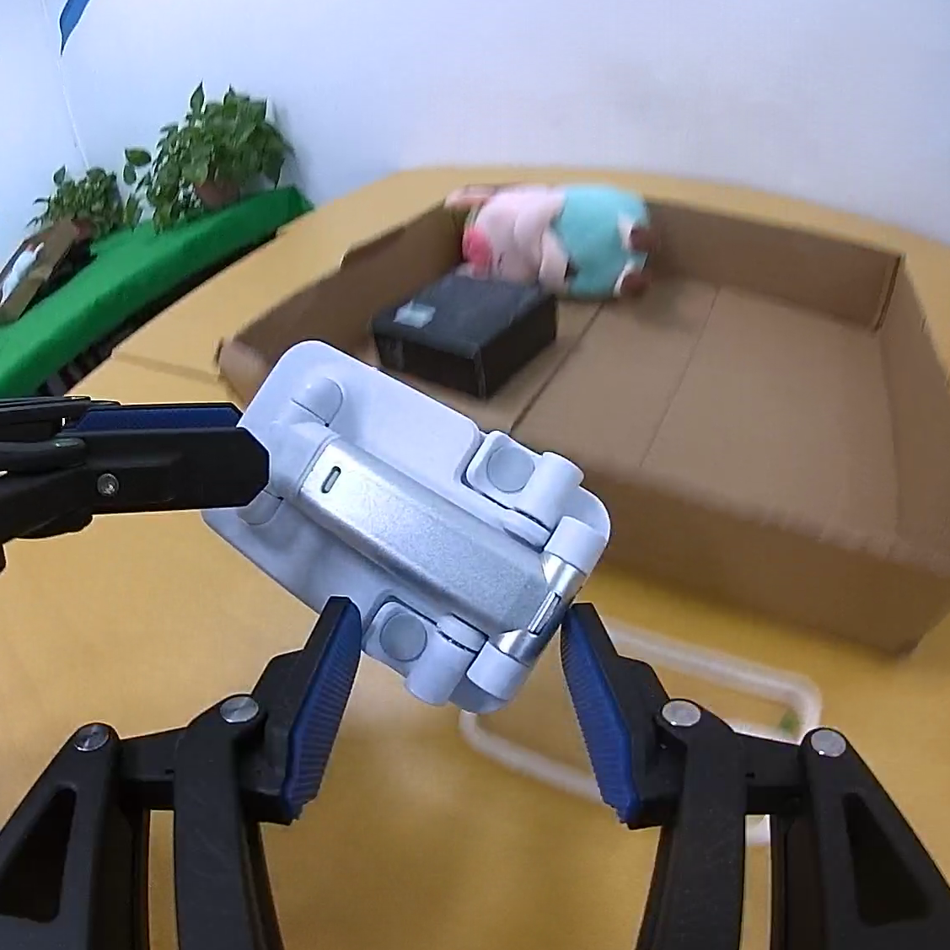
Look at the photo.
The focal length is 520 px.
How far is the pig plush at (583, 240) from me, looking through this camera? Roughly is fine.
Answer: ~0.38 m
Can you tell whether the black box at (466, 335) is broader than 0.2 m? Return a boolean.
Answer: False
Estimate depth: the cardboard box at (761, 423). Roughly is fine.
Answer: ~0.30 m
